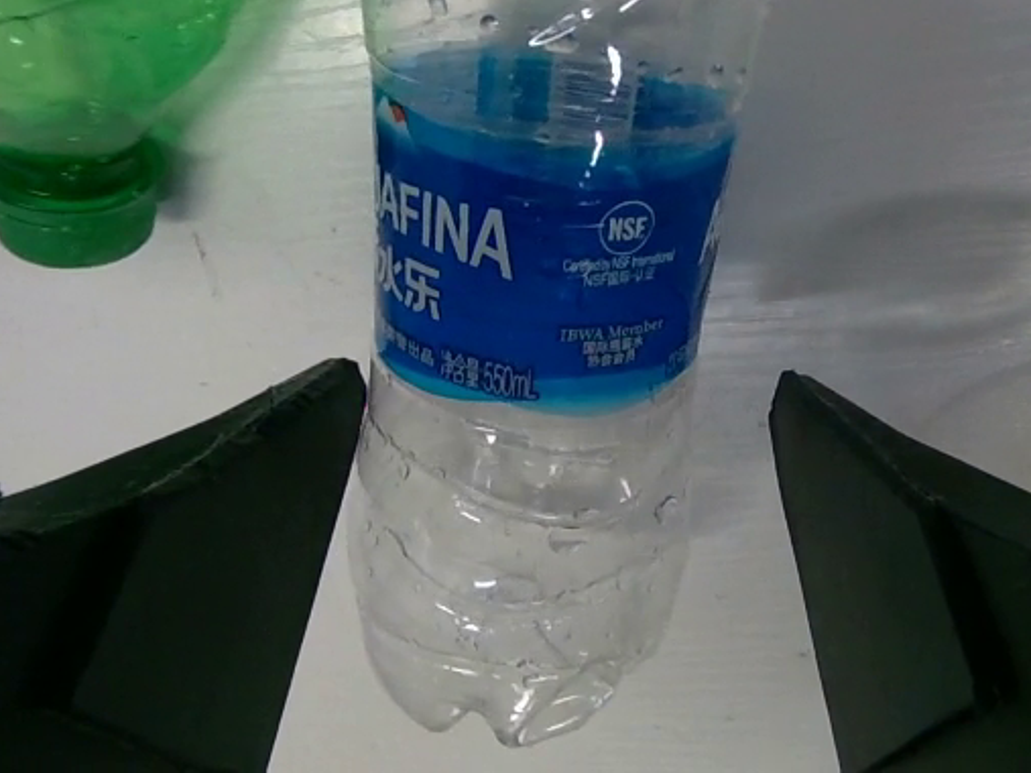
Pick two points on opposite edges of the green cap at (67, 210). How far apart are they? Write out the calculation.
Physical size ≈ 2.3 cm
Opposite edges: (66, 157), (69, 267)
Size in pixels = √((69 - 66)² + (267 - 157)²) = 110 px
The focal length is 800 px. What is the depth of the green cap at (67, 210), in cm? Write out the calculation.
Depth = focal length × physical size / size in pixels = 800 × 2.3 / 110 = 16.7 cm
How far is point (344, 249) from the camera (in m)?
0.174
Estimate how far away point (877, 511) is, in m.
0.094
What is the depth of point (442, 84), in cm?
11.3
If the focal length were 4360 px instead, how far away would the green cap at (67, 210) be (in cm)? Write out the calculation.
Depth = focal length × physical size / size in pixels = 4360 × 2.3 / 110 = 91.2 cm
